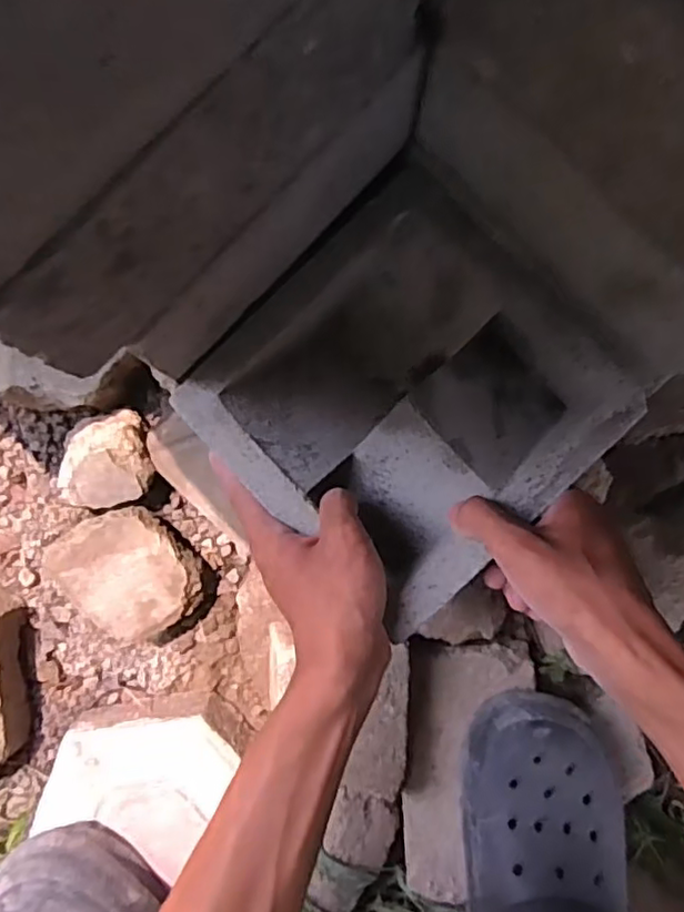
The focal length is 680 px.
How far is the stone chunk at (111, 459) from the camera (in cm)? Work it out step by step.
Endpoints: (107, 414), (106, 509)
Real size ≈ 7.4 cm
Apparent size = sqrt((107 - 106)^2 + (509 - 414)^2) = 95 px
Distance from the camera = focal length * real size / apparent size = 680 * 7.4 / 95 = 53.0 cm
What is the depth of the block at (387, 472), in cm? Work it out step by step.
Endpoints: (392, 637), (645, 397)
Real size ≈ 21.4 cm
Apparent size = sqrt((645 - 392)^2 + (637 - 397)^2) = 349 px
Distance from the camera = focal length * real size / apparent size = 680 * 21.4 / 349 = 41.7 cm
